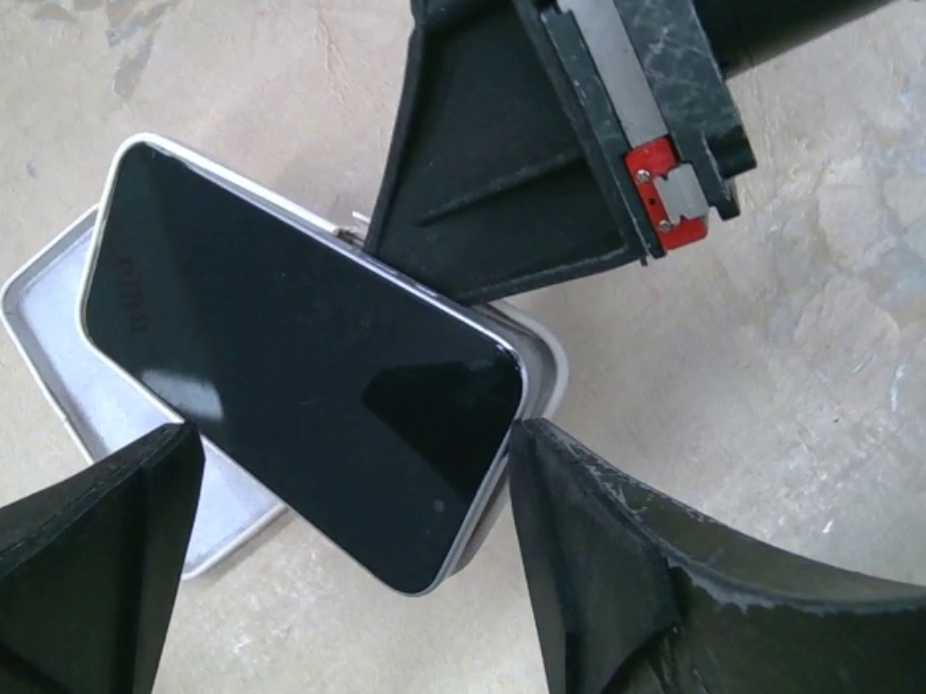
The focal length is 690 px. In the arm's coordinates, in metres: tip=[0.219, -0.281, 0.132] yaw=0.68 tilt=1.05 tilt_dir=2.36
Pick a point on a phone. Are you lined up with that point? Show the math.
Phone: at (347, 380)
Spot straight below the gripper: (376, 437)
Error right in the image: about -0.007 m
Error up in the image: about 0.015 m
Image right, in the arm's axes = (cos(yaw), sin(yaw)) = (cos(0.68), sin(0.68)) = (0.778, 0.629)
Image up, in the arm's axes = (-sin(yaw), cos(yaw)) = (-0.629, 0.778)
Move = error right * image right + error up * image up = -0.007 * (0.778, 0.629) + 0.015 * (-0.629, 0.778) = (-0.015, 0.007) m
New position = tip + move = (0.219, -0.281) + (-0.015, 0.007) = (0.204, -0.274) m
Length of the move = sqrt((-0.015)^2 + 0.007^2) = 0.017 m
Lined up (within 0.02 m)? 0.017 < 0.02, so yes
